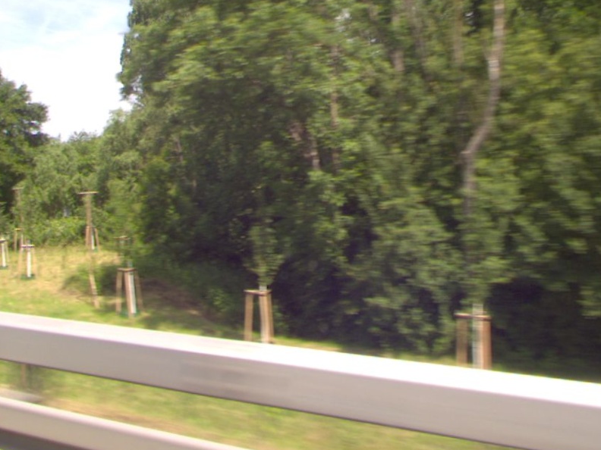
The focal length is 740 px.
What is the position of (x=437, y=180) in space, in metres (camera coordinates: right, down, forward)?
(4.14, -1.31, 22.90)

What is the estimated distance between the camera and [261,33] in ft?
65.8

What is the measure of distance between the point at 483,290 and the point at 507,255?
292cm

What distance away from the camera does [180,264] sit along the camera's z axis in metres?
34.8

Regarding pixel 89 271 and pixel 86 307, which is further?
pixel 89 271

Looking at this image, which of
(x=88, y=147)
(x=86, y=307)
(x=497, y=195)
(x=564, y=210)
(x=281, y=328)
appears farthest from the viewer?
(x=88, y=147)

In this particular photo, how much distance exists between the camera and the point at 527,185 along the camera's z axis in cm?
2148

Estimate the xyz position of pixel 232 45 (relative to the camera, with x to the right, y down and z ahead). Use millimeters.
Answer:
(-2069, -5202, 22189)

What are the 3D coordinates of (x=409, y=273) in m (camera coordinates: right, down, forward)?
(3.15, 1.33, 21.98)

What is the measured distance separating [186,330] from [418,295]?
8.20 meters

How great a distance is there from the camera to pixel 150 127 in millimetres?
57113

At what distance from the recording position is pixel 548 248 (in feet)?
68.9

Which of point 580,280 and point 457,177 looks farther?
point 457,177

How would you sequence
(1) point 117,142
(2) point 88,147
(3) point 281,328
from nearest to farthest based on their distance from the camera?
1. (3) point 281,328
2. (1) point 117,142
3. (2) point 88,147

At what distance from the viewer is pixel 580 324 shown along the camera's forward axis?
20.0 metres

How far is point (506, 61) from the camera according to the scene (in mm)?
20708

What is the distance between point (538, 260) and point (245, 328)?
14176 millimetres

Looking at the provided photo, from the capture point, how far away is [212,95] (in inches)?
1110

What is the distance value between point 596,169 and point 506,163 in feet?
7.97

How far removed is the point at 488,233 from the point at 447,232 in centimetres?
372

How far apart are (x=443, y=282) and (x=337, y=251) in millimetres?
7755

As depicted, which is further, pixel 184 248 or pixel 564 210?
pixel 184 248

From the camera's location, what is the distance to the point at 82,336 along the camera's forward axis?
25.6m
